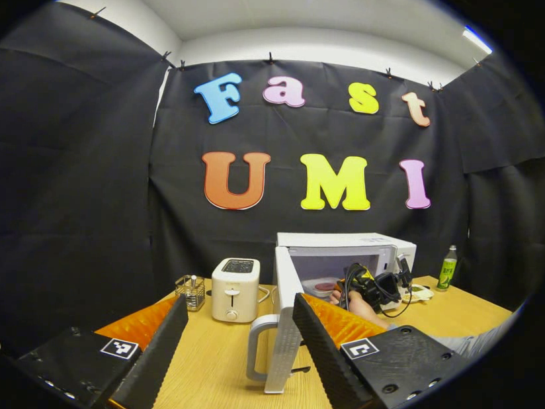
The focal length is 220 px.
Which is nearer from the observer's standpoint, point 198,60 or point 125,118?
point 125,118

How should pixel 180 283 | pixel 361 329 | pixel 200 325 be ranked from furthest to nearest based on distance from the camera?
pixel 180 283, pixel 200 325, pixel 361 329

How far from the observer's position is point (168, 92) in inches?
35.41

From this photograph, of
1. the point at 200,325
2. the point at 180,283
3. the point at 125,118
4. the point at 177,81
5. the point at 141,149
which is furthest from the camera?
the point at 177,81

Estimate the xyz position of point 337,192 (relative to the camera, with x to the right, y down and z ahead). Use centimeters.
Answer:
(29.7, -6.0, 92.7)

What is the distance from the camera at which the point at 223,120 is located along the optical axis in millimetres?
923

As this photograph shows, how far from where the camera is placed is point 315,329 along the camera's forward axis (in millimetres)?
100

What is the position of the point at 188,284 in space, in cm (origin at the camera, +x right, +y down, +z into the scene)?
(-23.2, 25.7, 52.2)

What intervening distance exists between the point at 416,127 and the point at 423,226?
620 mm

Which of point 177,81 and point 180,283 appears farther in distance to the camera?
point 177,81

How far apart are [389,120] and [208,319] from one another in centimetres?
127.9

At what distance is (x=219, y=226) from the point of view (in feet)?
2.915

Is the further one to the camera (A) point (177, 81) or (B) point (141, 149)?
(A) point (177, 81)

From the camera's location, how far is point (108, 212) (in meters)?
0.644

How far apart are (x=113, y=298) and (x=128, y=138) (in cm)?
79.6

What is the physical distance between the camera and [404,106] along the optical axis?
0.940 m

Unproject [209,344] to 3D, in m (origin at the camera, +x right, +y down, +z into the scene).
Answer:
(-0.122, 0.340, 0.343)

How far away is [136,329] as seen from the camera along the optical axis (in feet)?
0.253

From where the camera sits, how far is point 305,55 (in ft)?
3.235

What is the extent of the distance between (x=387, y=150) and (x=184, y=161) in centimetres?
100.3

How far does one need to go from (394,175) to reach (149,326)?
1102 mm

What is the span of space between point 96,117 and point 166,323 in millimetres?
915

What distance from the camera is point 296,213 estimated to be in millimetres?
914
